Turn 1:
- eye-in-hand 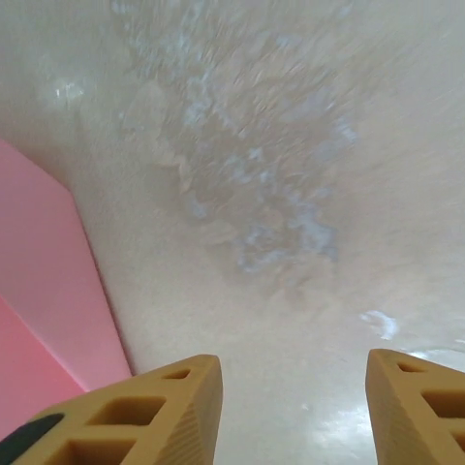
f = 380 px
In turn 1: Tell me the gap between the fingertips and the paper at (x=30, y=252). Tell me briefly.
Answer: The paper at (x=30, y=252) sits 11.1 centimetres from the gripper's fingertips.
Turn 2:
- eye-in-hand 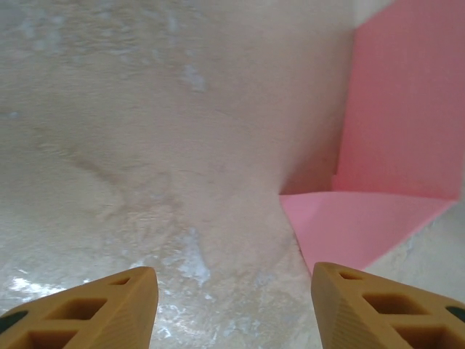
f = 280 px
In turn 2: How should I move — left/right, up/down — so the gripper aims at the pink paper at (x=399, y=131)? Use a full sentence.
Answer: To line the gripper up with the pink paper at (x=399, y=131), it should move 9.0 centimetres right and 2.6 centimetres up.
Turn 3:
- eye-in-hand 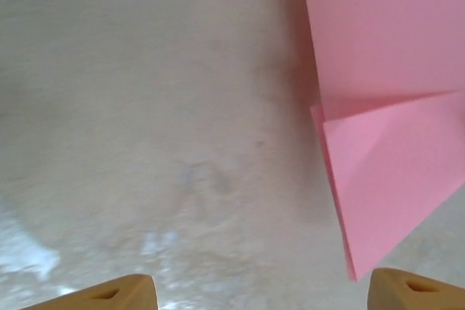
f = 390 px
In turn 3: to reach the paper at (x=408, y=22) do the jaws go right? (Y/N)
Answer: Y
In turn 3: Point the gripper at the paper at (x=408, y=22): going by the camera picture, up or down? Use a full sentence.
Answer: In the camera picture, the jaws need to travel toward the paper at (x=408, y=22) by going up.
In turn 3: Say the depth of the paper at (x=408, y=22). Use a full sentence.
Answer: The paper at (x=408, y=22) has a depth from the camera of 15.7 centimetres.
